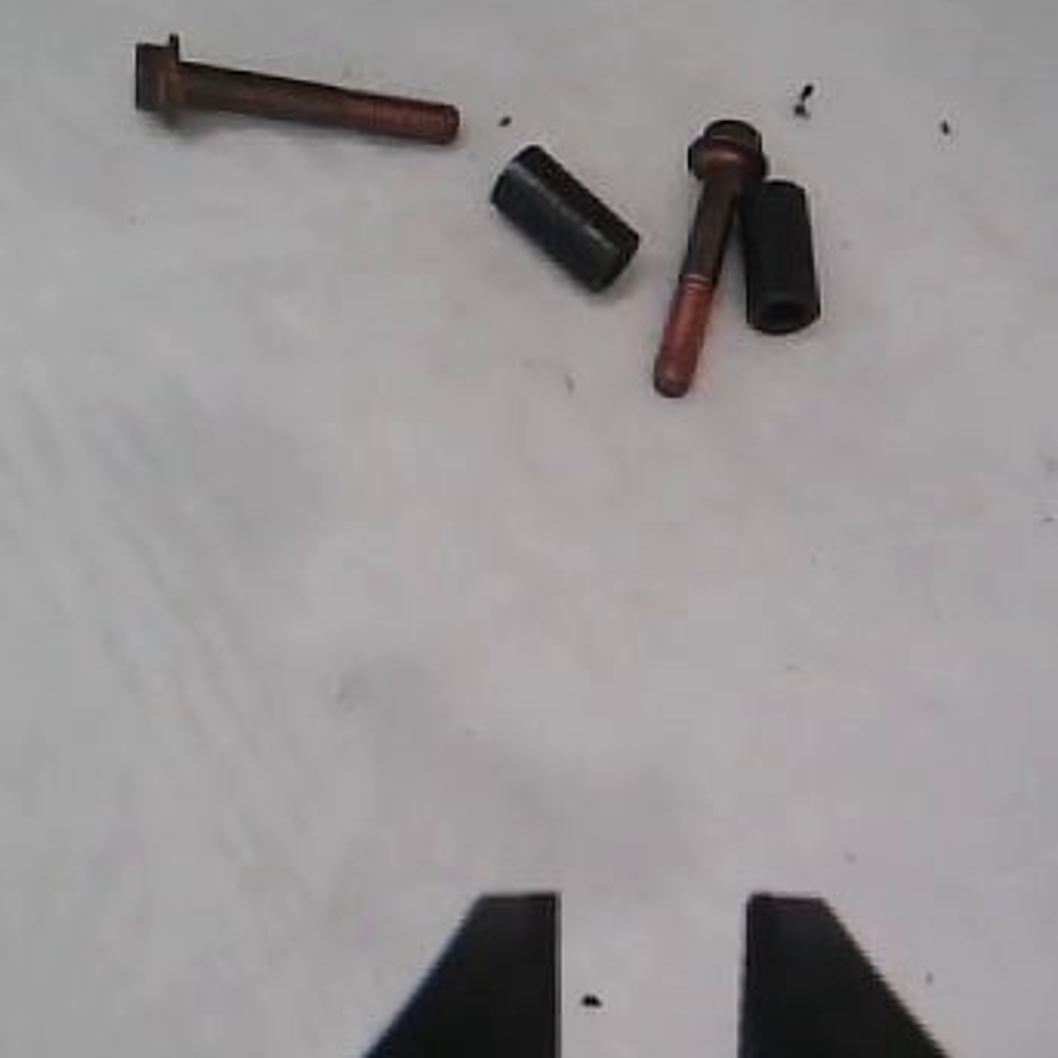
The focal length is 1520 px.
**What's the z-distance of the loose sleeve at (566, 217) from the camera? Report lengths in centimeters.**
Approx. 36.4 centimeters

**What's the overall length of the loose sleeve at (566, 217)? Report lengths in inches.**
Approx. 1.5 inches

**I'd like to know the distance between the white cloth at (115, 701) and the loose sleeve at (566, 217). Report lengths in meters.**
Approx. 0.153 meters

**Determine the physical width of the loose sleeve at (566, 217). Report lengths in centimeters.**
Approx. 1.8 centimeters

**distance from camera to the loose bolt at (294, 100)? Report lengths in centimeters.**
Approx. 36.6 centimeters

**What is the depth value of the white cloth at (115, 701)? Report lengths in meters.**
Approx. 0.310 meters

